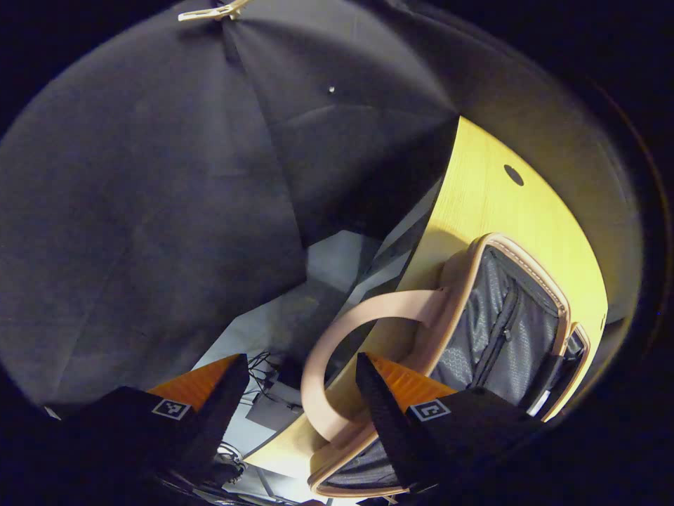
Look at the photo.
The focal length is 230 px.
Relative to the camera, the spot at (244,360) sits at a depth of 13.2 centimeters.
The image puts the pale floor at (305,308) at a depth of 99.4 centimeters.
Given the spot at (290,392) and the case at (491,245), the farther one from the lens is the spot at (290,392).
The distance from the camera to the spot at (378,347) comes out to 18.0 centimeters.
From the look of it, the spot at (337,327) is 14.8 centimeters from the camera.
The spot at (186,123) is at a depth of 20.4 centimeters.
Looking through the camera, the spot at (333,301) is about 104.1 centimeters away.
